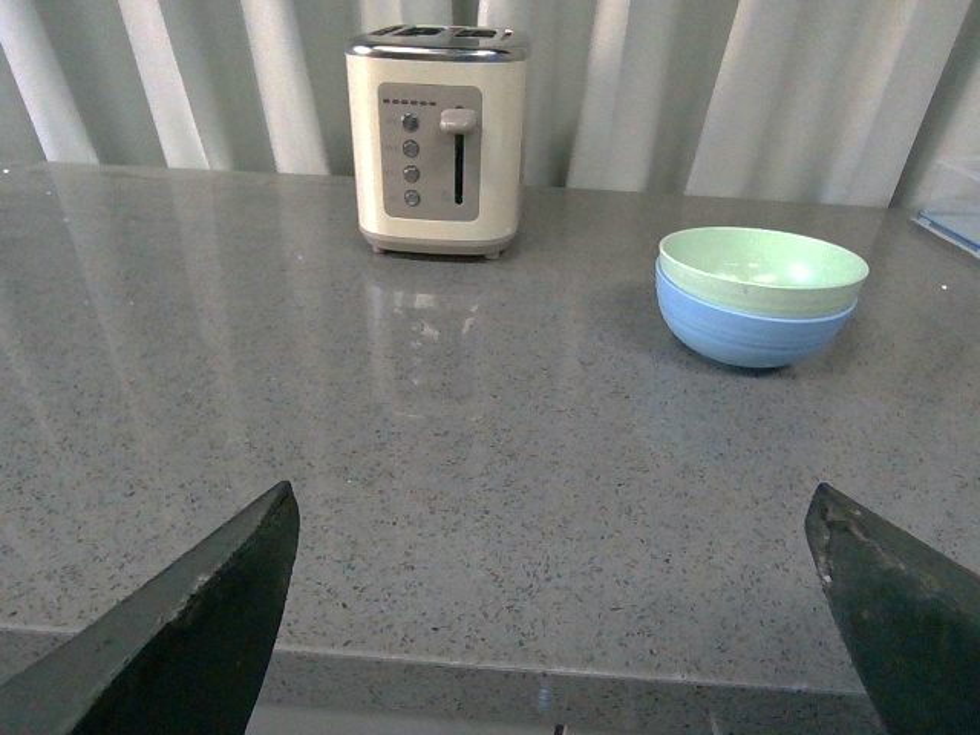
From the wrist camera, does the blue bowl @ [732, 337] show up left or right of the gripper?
From the hand's current position, the blue bowl @ [732, 337] is to the right.

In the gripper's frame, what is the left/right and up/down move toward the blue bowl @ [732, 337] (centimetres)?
To center the blue bowl @ [732, 337] on the tool axis, the gripper moves 14.4 cm to the right and 10.1 cm down.

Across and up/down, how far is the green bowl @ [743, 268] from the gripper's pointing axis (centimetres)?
To center the green bowl @ [743, 268] on the tool axis, the gripper moves 18.8 cm to the right and 9.4 cm down.

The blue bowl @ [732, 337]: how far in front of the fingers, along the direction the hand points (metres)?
The axial distance from the jaws to the blue bowl @ [732, 337] is 0.267 m.

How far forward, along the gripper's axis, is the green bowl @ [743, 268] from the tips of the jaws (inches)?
The remaining forward travel before the fingers are even with the green bowl @ [743, 268] is 14.6 in.

